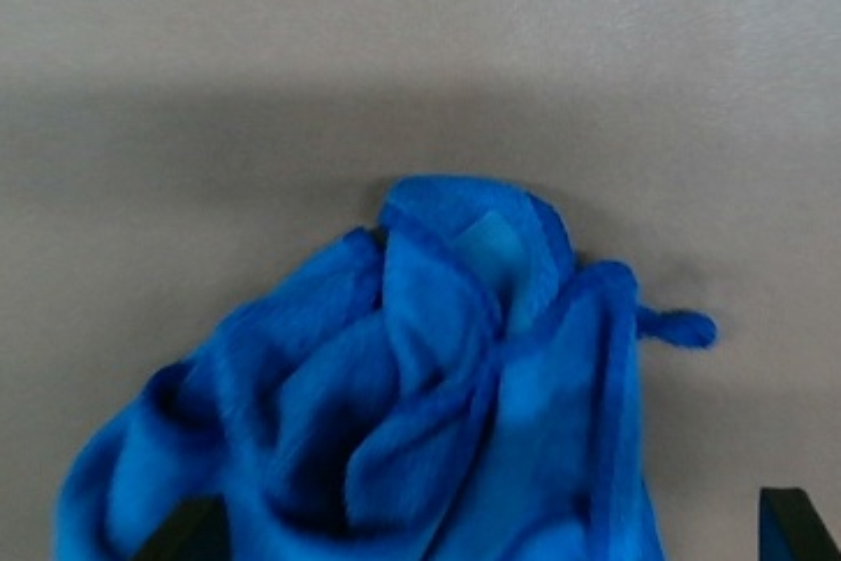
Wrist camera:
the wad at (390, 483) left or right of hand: Left
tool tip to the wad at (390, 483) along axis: 1.1 centimeters
